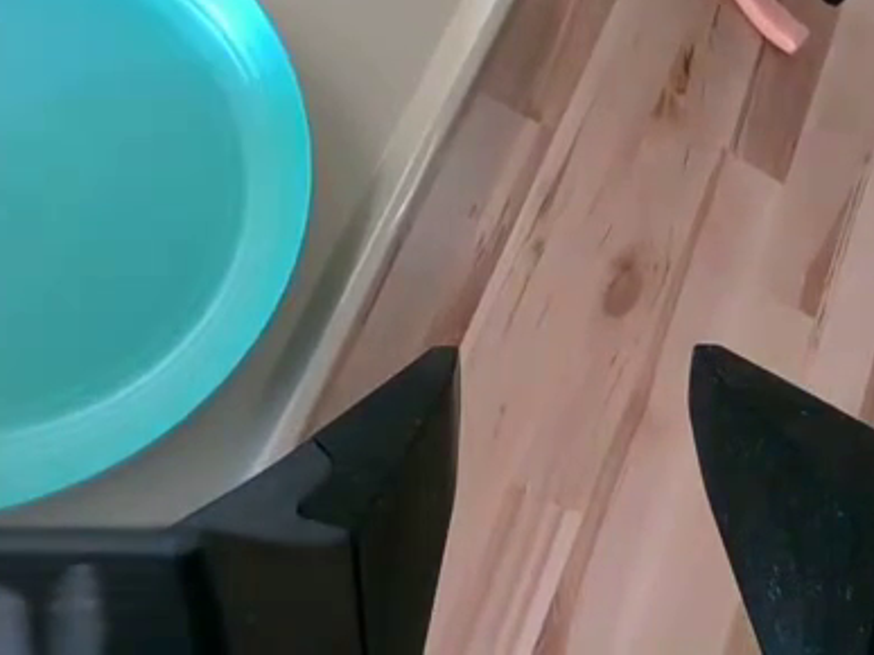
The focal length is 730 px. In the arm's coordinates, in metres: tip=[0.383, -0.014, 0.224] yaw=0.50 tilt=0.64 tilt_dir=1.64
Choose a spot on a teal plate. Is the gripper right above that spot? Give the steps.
Teal plate: pixel (53, 145)
Spot straight below the gripper: (388, 411)
Gap right in the picture: about -0.144 m
Gap up in the picture: about 0.106 m
Picture right, in the arm's axes = (cos(yaw), sin(yaw)) = (cos(0.50), sin(0.50)) = (0.878, 0.479)
Picture up, in the arm's axes = (-sin(yaw), cos(yaw)) = (-0.479, 0.878)
Move = gap right * picture right + gap up * picture up = -0.144 * (0.878, 0.479) + 0.106 * (-0.479, 0.878) = (-0.177, 0.024) m
Goal = tip + move = (0.383, -0.014) + (-0.177, 0.024) = (0.206, 0.010) m
Length of the move = sqrt((-0.177)^2 + 0.024^2) = 0.179 m
Lined up (within 0.02 m)? 0.179 >= 0.02, so no
